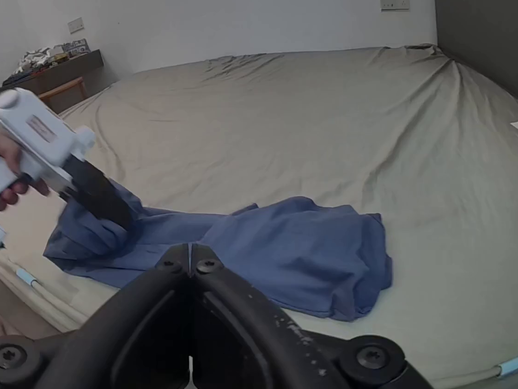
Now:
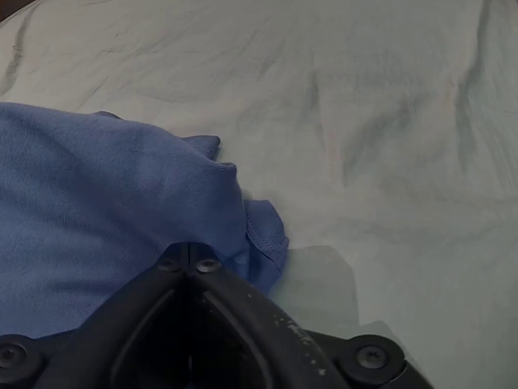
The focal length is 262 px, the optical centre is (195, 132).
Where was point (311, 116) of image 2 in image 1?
[298, 194]
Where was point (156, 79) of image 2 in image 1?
[229, 181]
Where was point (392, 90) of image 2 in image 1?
[335, 180]
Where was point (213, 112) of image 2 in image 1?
[259, 195]
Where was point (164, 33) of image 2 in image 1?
[225, 155]
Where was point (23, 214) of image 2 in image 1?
[198, 229]
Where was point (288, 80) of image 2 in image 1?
[289, 180]
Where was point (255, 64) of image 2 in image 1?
[274, 174]
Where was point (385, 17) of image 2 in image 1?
[343, 139]
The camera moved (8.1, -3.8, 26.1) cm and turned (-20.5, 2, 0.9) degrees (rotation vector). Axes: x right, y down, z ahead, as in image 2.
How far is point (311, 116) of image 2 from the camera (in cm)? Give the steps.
Match in image 1: (298, 194)
Lens distortion: too large to triangulate
Depth by eye ≈ 16.0 cm
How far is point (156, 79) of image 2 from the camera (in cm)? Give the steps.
Match in image 1: (229, 181)
Lens distortion: small
Corrected for the turn = (229, 181) rotated by (20.5, -2, -0.9) degrees = (220, 86)
Shift in x = 220 - 156 = 64 px
Pixels from centre = 220 - 195 = 25 px
Depth = (focal length × move right - pixels from centre × move ahead) / shift = (262 × 8.1 - 25 × 26.1) / 64 = (2122.2 - 652.5) / 64 = 1469.7 / 64 = 23.0 cm
